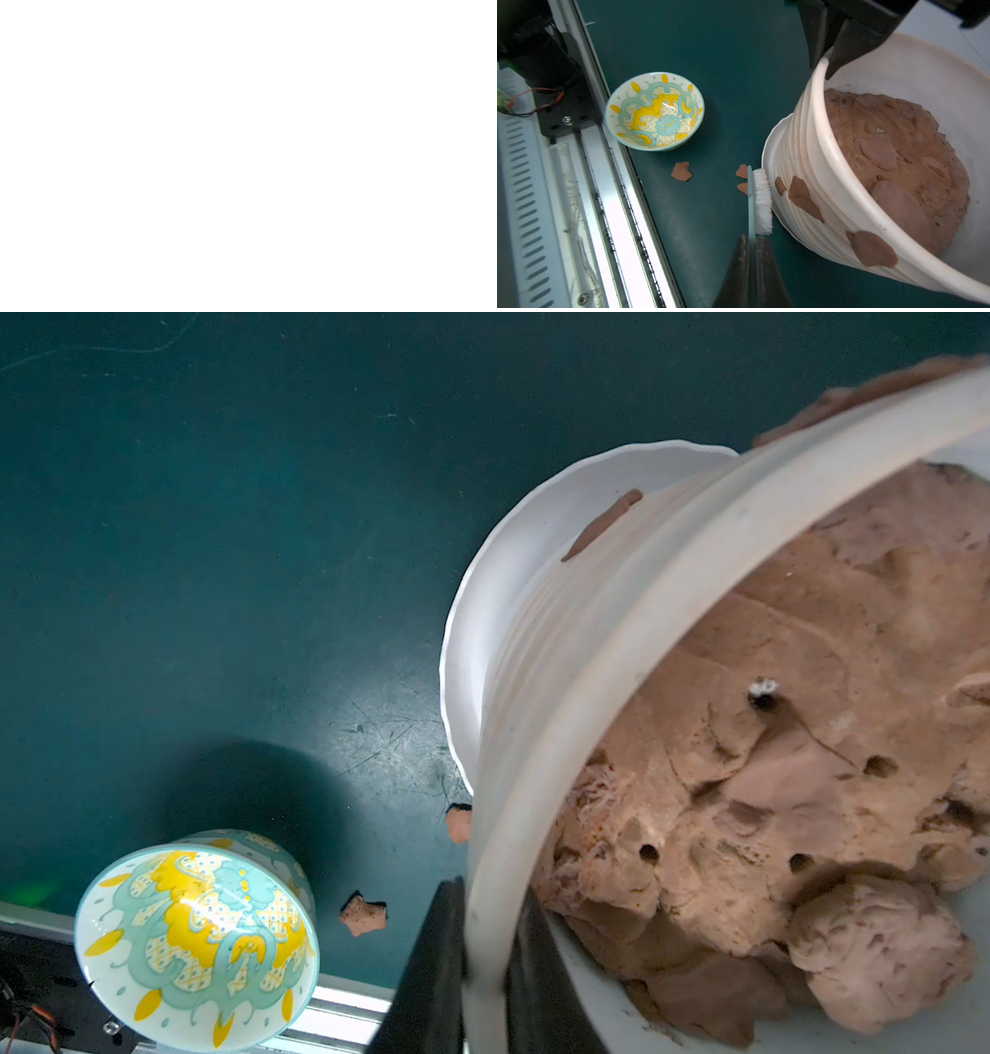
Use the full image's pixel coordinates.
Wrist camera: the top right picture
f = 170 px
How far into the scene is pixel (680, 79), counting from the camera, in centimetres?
27.5 centimetres
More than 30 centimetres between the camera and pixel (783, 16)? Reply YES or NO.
YES
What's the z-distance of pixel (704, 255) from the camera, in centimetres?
22.9 centimetres
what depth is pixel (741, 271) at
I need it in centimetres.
7.0 centimetres
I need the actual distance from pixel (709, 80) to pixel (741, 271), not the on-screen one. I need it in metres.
0.341 metres
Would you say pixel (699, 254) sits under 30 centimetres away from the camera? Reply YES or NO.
YES
